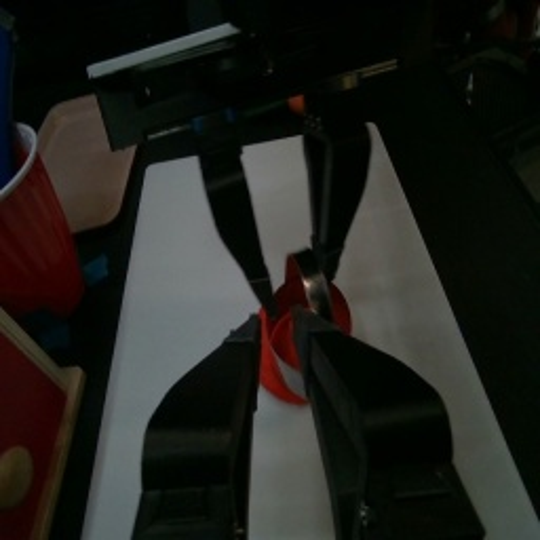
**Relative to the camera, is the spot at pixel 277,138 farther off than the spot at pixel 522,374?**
Yes

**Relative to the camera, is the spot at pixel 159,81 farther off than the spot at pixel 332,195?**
No

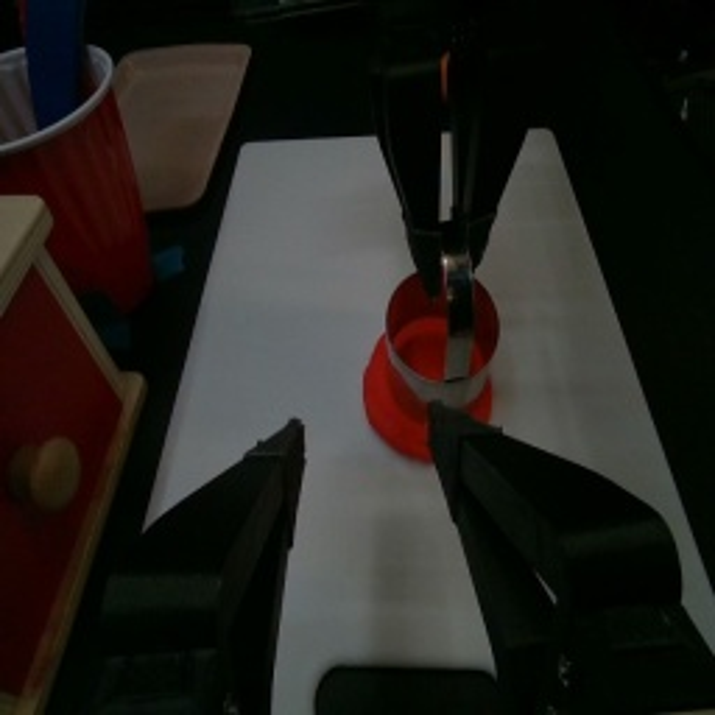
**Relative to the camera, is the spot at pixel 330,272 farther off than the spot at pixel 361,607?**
Yes

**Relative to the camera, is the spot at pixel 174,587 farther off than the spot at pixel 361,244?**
No

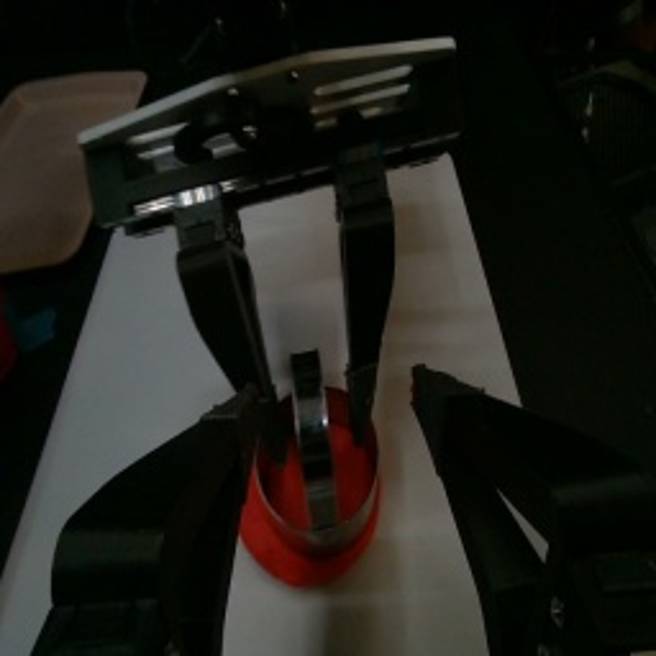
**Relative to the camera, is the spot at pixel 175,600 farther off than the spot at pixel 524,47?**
No

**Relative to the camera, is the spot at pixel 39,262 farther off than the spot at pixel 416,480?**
Yes

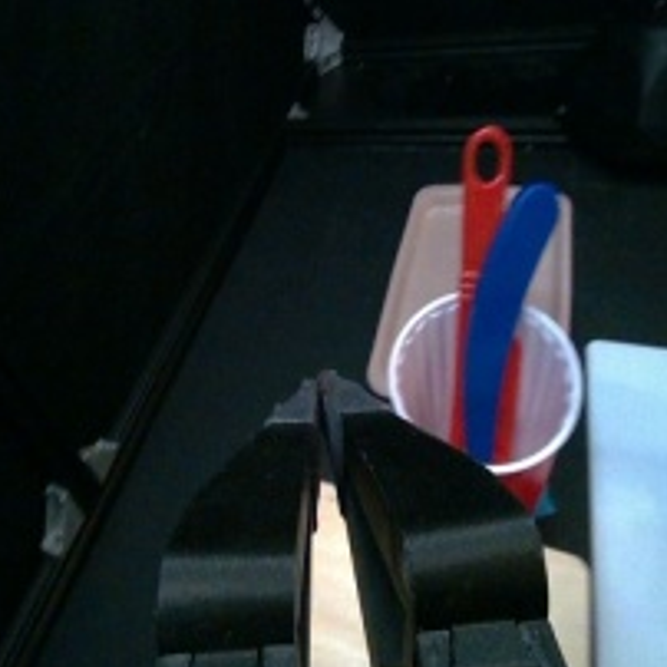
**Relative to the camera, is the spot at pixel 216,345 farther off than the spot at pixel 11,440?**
Yes

